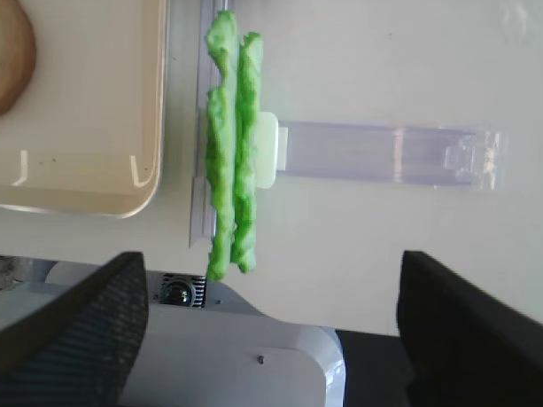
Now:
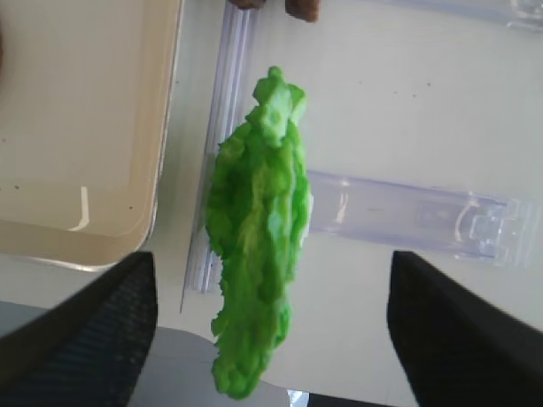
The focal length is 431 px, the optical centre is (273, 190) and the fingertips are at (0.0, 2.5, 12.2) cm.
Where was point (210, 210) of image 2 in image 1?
[208, 161]
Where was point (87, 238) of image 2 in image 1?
[110, 196]
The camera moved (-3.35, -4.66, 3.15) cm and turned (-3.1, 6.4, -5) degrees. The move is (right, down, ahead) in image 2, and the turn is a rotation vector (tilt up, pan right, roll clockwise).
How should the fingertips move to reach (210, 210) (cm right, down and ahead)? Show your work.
In image 1: (208, 161)
Lens distortion: small
Corrected for the turn = (208, 161) rotated by (3.1, -6.4, 5) degrees = (161, 129)
Shift in y = 129 - 210 = -81 px
Pixels from centre = 129 - 190 = -61 px
Depth = (focal length · move down - pixels from centre · move ahead) / shift = (431 · (-4.66) - (-61) · 3.15) / (-81) = (-2008.46 - (-192.15)) / (-81) = -1816.31 / (-81) = 22.4 cm
Right of the camera = (x - centre x) · depth / focal length = (210 - 273) · 22.4 / 431 = -3.3 cm
Down from the camera = (y - centre y) · depth / focal length = (210 - 190) · 22.4 / 431 = 1.0 cm
From the fingertips = (right, down, depth) - fingertips = (-3.3, 1.0, 22.4) - (0.0, 2.5, 12.2) = (-3.3, -1.5, 10.2) cm
Would the fingertips close on that exact spot? no
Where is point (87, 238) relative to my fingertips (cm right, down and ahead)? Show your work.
In image 1: (110, 196)
Lens distortion: small
Corrected for the turn = (110, 196) rotated by (3.1, -6.4, 5) degrees = (53, 155)
Shift in y = 155 - 238 = -83 px
Pixels from centre = 155 - 190 = -35 px
Depth = (focal length · move down - pixels from centre · move ahead) / shift = (431 · (-4.66) - (-35) · 3.15) / (-83) = (-2008.46 - (-110.25)) / (-83) = -1898.21 / (-83) = 22.9 cm
Right of the camera = (x - centre x) · depth / focal length = (87 - 273) · 22.9 / 431 = -9.9 cm
Down from the camera = (y - centre y) · depth / focal length = (238 - 190) · 22.9 / 431 = 2.6 cm
From the fingertips = (right, down, depth) - fingertips = (-9.9, 2.6, 22.9) - (0.0, 2.5, 12.2) = (-9.9, 0.1, 10.7) cm
Would the fingertips close on that exact spot? no
